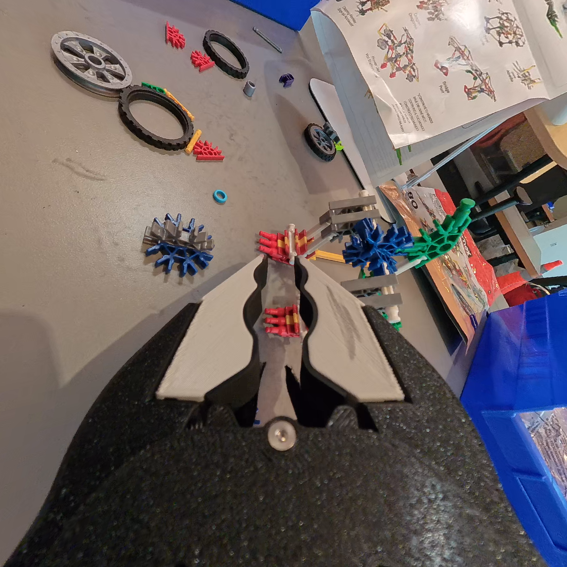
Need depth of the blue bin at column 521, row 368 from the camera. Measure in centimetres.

26.0 cm

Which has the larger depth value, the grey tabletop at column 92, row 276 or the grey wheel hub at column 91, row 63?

The grey wheel hub

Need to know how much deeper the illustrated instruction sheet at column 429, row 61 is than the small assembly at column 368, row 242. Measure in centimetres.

5.2 cm

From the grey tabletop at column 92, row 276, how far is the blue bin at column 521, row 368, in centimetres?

39.2 cm

